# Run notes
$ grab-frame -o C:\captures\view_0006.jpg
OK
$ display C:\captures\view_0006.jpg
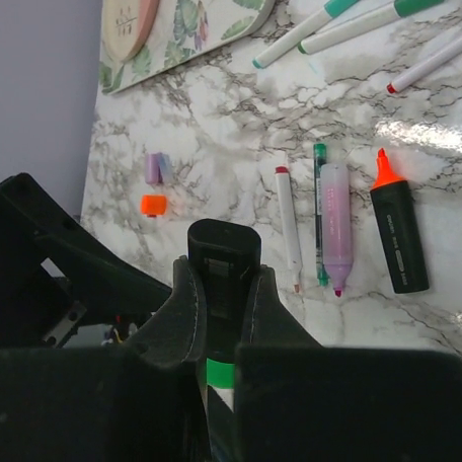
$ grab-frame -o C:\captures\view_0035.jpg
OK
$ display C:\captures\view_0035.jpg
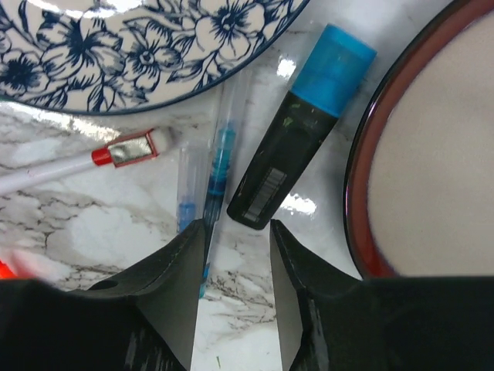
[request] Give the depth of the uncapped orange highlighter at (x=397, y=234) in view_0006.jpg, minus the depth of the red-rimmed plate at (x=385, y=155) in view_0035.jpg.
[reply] 11.2 centimetres
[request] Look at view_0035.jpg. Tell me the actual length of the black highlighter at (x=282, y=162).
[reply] Approx. 10.3 centimetres
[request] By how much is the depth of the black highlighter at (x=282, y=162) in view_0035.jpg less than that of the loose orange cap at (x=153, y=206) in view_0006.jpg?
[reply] 38.3 centimetres
